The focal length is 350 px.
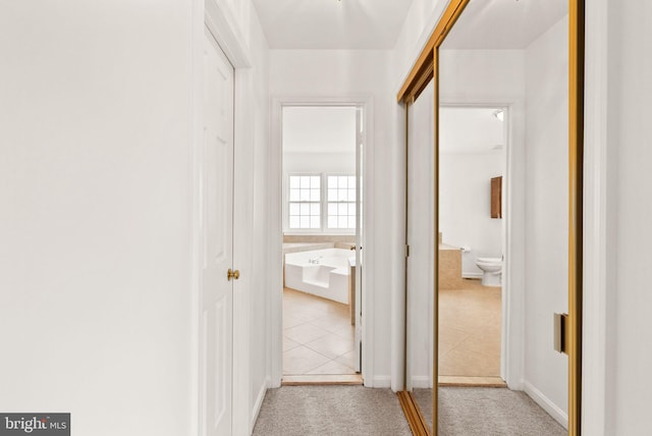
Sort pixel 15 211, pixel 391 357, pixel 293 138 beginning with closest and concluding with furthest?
pixel 15 211 → pixel 391 357 → pixel 293 138

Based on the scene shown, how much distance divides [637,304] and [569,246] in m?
0.19

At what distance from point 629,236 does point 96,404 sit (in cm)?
102

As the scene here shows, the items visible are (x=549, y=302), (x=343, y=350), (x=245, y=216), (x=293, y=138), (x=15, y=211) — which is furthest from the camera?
(x=293, y=138)

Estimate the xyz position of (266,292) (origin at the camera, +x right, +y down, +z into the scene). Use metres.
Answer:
(-0.44, 0.55, 2.61)

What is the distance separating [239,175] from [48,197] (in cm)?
152

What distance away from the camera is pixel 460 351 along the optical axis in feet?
4.81

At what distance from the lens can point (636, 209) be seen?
62cm

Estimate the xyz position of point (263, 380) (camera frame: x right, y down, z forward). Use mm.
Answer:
(-450, 1166, 2539)

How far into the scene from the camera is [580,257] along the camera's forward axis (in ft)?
2.48

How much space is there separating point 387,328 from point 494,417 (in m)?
1.59

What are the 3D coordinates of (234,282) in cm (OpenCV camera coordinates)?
(-52, 37, 202)

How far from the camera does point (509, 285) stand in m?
1.07

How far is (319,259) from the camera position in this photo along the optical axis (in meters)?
6.60

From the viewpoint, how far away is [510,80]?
105cm

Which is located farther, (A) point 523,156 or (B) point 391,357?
(B) point 391,357

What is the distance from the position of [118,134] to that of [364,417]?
88.3 inches

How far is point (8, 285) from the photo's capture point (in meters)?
0.48

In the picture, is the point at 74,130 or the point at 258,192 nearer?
the point at 74,130

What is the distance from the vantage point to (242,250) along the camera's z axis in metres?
2.05

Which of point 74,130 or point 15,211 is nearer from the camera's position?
point 15,211

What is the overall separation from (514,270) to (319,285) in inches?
183

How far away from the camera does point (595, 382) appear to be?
2.23 ft
